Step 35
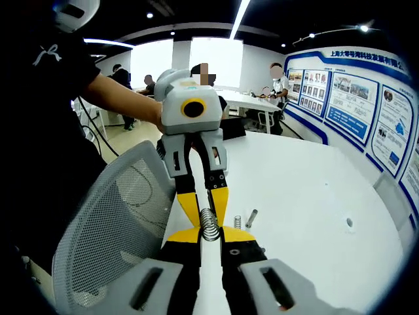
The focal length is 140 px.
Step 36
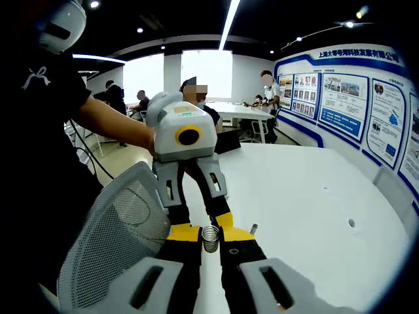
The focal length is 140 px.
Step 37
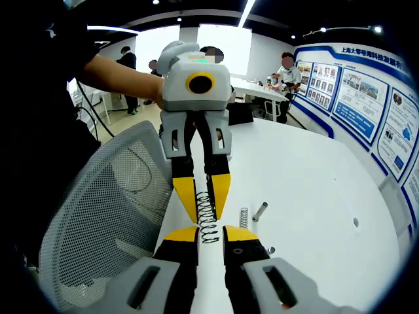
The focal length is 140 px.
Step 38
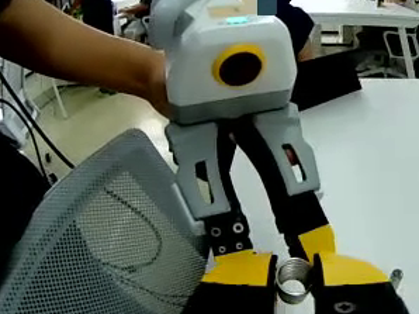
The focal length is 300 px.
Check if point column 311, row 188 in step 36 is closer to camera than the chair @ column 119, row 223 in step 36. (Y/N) N.
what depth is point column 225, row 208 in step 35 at Approx. 15.1 cm.
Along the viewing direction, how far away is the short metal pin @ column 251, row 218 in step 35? Approx. 28.1 cm.
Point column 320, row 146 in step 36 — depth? Approx. 216.4 cm.
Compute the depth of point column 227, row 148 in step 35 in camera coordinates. Approx. 63.1 cm.
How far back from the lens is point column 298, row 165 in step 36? Approx. 61.1 cm.
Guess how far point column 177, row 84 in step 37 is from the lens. Approx. 11.6 cm.
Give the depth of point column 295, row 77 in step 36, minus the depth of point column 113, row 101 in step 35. 239.7 cm.
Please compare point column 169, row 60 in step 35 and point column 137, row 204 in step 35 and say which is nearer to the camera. Point column 137, row 204 in step 35.
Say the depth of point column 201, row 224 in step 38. Approx. 16.3 cm.
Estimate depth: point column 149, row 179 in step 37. Approx. 29.6 cm.
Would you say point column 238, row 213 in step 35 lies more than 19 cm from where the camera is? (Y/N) Y.
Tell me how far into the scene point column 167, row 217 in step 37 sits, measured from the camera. Approx. 26.1 cm.
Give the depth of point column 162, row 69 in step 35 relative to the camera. Approx. 373.9 cm.
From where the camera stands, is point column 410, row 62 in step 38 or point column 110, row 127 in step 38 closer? Point column 410, row 62 in step 38.
